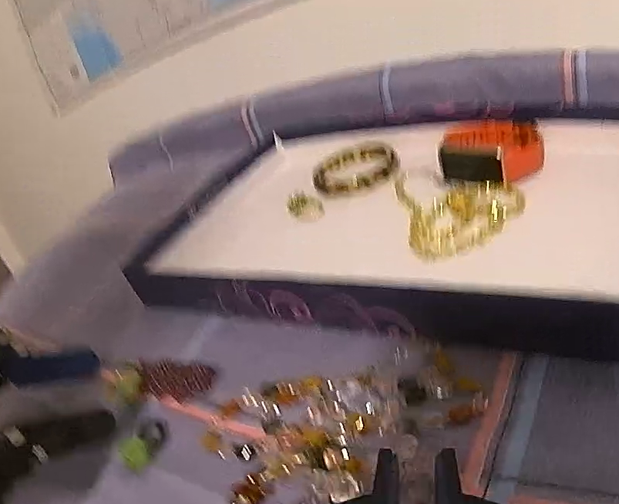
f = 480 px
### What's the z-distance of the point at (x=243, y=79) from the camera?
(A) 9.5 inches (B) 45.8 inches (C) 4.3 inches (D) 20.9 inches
(D)

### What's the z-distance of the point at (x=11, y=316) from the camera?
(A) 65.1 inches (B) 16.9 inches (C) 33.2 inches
(B)

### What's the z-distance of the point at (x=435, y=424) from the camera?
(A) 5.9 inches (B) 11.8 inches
(A)

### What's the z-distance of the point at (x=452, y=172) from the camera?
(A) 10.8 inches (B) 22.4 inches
(A)

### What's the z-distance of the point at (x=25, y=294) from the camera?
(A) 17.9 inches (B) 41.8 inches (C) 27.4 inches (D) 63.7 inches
(A)

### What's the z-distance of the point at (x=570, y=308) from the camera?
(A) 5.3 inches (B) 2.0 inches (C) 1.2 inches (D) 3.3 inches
(A)

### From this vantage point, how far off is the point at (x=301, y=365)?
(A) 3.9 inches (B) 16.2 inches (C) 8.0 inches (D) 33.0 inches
(C)

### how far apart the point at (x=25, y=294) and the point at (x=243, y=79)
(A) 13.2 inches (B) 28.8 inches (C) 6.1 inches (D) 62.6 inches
(A)

